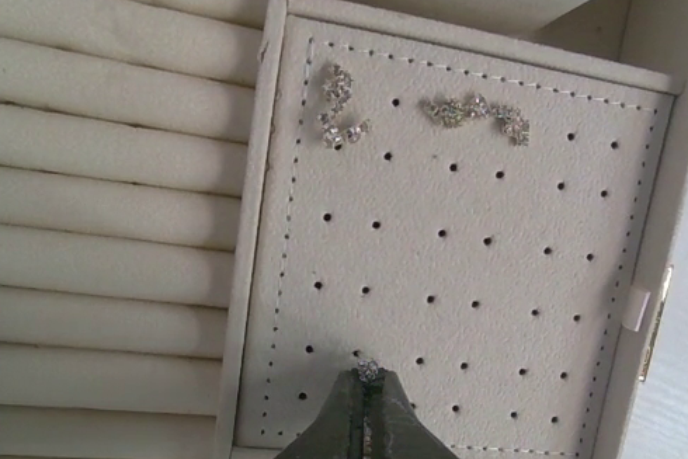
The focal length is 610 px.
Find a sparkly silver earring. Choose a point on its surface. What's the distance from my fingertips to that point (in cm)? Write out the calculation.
Where the fingertips would meet: at (368, 381), depth: about 14.9 cm
Sparkly silver earring: at (452, 111), depth: about 13.9 cm
Forward = object depth - fingertip depth = 13.9 - 14.9 = -1.0 cm
Right of the fingertips: about 1.9 cm
Down from the fingertips: about -6.3 cm
Total distance = sqrt(forward^2 + right^2 + down^2) = sqrt((-1.0)^2 + 1.9^2 + (-6.3)^2) = 6.7 cm
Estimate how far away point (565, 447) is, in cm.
16.5
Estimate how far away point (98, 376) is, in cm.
14.4
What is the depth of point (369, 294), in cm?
14.8
